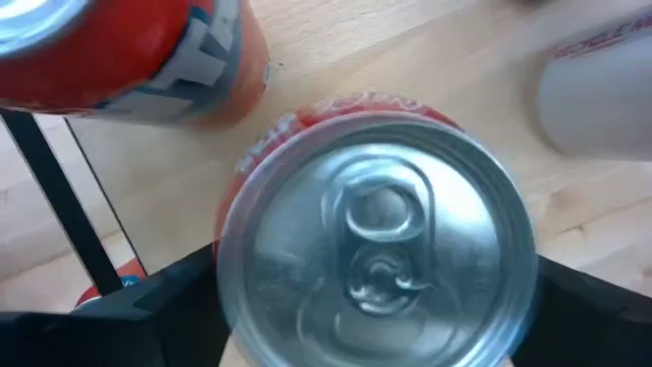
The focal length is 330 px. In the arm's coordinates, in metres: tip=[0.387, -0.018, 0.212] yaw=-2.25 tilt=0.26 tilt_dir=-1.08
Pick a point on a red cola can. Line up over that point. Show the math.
Red cola can: at (377, 245)
Spot straight below the gripper: (359, 244)
Offset right in the image ~ -0.004 m
Offset up in the image ~ 0.011 m
Image right, in the arm's axes = (cos(yaw), sin(yaw)) = (cos(-2.25), sin(-2.25)) = (-0.628, -0.778)
Image up, in the arm's axes = (-sin(yaw), cos(yaw)) = (0.778, -0.628)
Move = offset right * image right + offset up * image up = -0.004 * (-0.628, -0.778) + 0.011 * (0.778, -0.628) = (0.011, -0.004) m
Goal = tip + move = (0.387, -0.018) + (0.011, -0.004) = (0.398, -0.022) m
Length of the move = sqrt(0.011**2 + (-0.004)**2) = 0.012 m
Lined up to begin with (within 0.02 m)? 0.012 < 0.02, so yes
